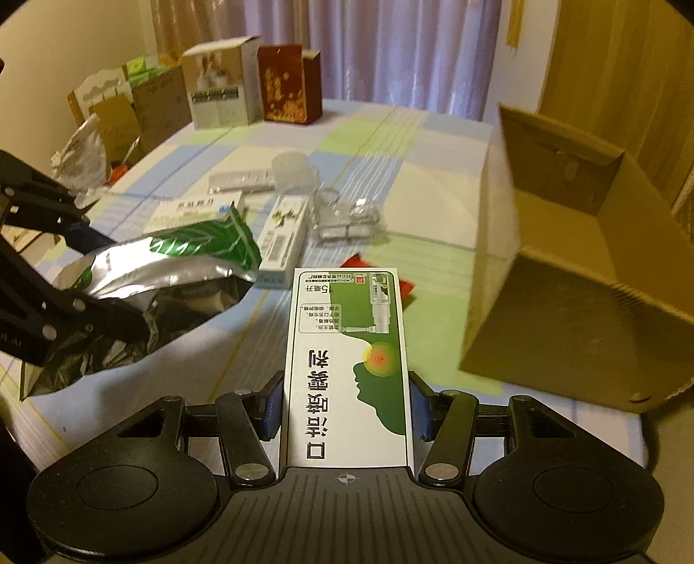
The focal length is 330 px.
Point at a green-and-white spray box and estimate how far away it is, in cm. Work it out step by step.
Location: (347, 369)
Opposite edges: (286, 365), (407, 370)
Apparent size = √((407 - 286)² + (370 - 365)²) = 121 px
Physical size ≈ 4.8 cm
Depth = focal length · physical size / apparent size = 330 · 4.8 / 121 = 13.1 cm
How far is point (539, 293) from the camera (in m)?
0.163
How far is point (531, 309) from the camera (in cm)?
17.4
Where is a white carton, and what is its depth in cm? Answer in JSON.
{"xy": [219, 89], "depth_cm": 50.2}
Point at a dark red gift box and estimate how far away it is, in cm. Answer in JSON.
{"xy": [289, 85], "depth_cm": 49.3}
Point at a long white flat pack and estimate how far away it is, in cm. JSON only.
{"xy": [241, 179], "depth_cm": 40.4}
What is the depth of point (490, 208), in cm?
26.4
